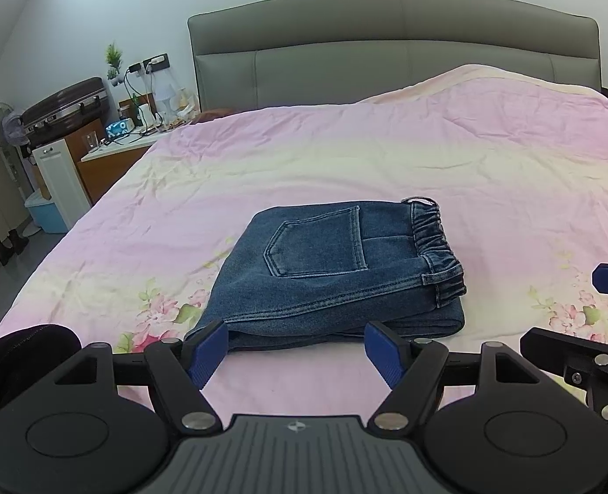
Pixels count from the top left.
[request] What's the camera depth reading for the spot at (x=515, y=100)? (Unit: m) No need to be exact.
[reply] 0.82
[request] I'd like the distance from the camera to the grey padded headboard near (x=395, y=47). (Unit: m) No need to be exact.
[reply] 1.05
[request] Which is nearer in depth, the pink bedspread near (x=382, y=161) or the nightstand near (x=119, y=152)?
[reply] pink bedspread
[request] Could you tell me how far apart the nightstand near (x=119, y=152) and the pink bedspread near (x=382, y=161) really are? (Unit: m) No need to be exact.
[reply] 1.22
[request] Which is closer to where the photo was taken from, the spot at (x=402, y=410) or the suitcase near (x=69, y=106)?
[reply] spot at (x=402, y=410)
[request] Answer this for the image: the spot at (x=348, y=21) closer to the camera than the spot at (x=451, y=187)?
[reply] No.
